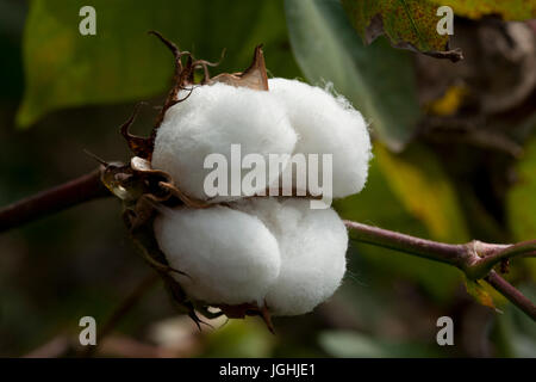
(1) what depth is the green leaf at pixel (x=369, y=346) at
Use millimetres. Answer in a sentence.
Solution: In camera coordinates, the green leaf at pixel (x=369, y=346) has a depth of 438 millimetres.
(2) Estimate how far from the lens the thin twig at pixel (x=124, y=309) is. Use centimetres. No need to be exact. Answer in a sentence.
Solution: The thin twig at pixel (x=124, y=309) is at a depth of 40 centimetres.
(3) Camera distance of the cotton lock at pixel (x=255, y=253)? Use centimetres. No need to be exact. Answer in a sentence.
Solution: The depth of the cotton lock at pixel (x=255, y=253) is 25 centimetres.
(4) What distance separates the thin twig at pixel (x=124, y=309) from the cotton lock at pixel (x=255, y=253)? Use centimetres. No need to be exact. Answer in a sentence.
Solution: Measured point to point, the thin twig at pixel (x=124, y=309) and the cotton lock at pixel (x=255, y=253) are 16 centimetres apart.
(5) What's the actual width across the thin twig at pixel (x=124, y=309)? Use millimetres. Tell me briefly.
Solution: The thin twig at pixel (x=124, y=309) is roughly 4 millimetres across.
